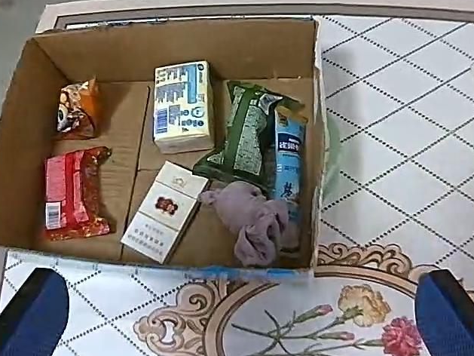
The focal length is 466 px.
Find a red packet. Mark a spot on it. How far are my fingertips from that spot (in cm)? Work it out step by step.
Where the fingertips would meet: pixel (243, 273), depth ≈ 12.9 cm
Red packet: pixel (71, 194), depth ≈ 49.6 cm
Ahead = object depth - fingertip depth = 49.6 - 12.9 = 36.7 cm
Right of the fingertips ≈ -18.9 cm
Down from the fingertips ≈ 1.8 cm
Distance = √(ahead² + right² + down²) = √(36.7² + (-18.9)² + 1.8²) = 41.3 cm
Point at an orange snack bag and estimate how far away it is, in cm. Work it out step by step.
Location: (78, 105)
Edges: (79, 82), (79, 138)
Size in the image = 138 - 82 = 56 px
Actual size ≈ 6.6 cm
Distance from the camera = focal length × actual size / size in the image = 466 × 6.6 / 56 = 54.9 cm
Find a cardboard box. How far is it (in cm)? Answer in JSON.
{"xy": [63, 53], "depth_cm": 53.6}
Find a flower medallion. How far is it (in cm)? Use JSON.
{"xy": [319, 347], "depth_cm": 43.6}
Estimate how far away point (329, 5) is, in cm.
59.7
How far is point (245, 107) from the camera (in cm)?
48.8
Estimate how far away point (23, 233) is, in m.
0.49
